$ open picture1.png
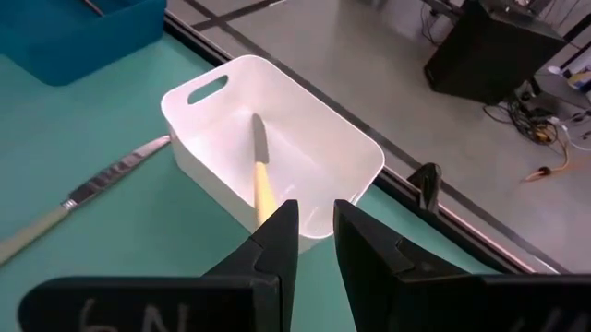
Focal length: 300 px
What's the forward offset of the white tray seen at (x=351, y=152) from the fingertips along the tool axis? 22.2 cm
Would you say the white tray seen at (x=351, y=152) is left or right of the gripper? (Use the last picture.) right
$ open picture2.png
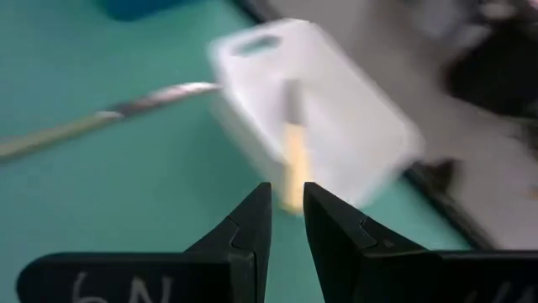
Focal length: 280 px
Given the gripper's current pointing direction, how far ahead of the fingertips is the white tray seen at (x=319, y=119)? 25.2 cm
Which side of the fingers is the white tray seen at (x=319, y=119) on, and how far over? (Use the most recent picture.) 5.8 cm to the right
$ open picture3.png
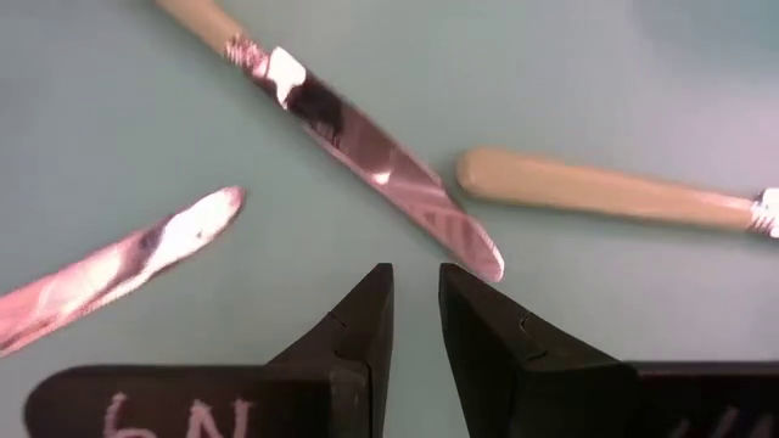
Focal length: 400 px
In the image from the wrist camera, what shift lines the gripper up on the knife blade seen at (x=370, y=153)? 1.6 cm to the left and 2.8 cm up
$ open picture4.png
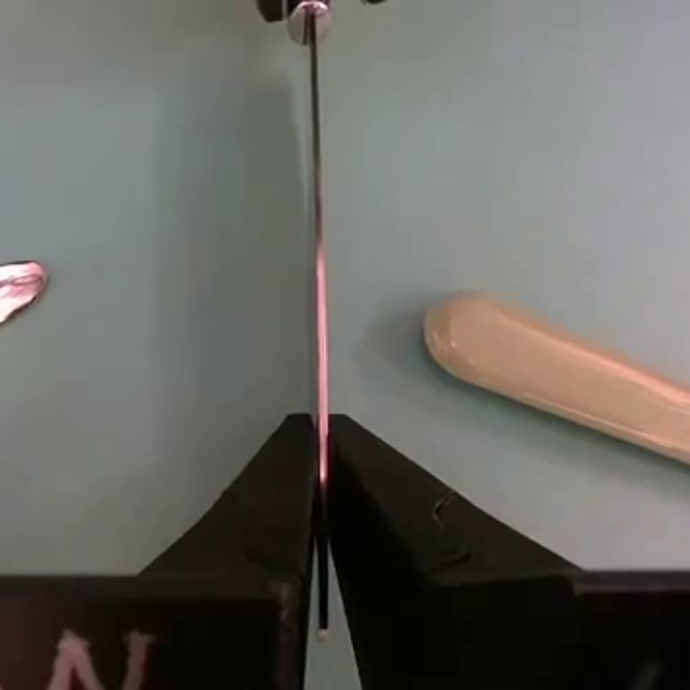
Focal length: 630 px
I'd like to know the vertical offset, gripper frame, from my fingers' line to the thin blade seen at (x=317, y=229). 3.3 cm up
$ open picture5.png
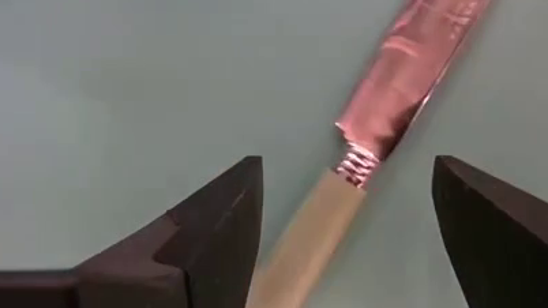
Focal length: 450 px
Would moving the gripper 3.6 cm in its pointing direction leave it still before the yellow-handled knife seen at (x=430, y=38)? no
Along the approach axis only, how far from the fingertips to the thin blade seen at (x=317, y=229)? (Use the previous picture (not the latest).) 2.8 cm
